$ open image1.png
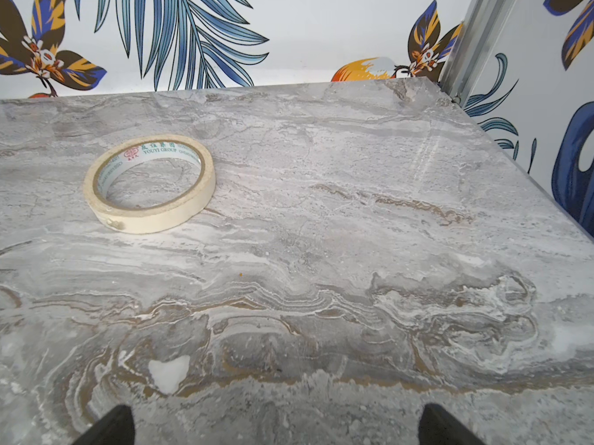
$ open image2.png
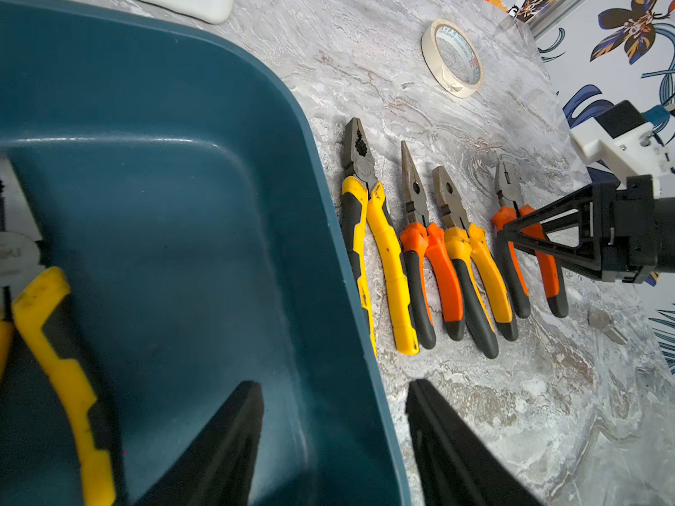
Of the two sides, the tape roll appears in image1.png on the left.
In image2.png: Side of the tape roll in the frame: right.
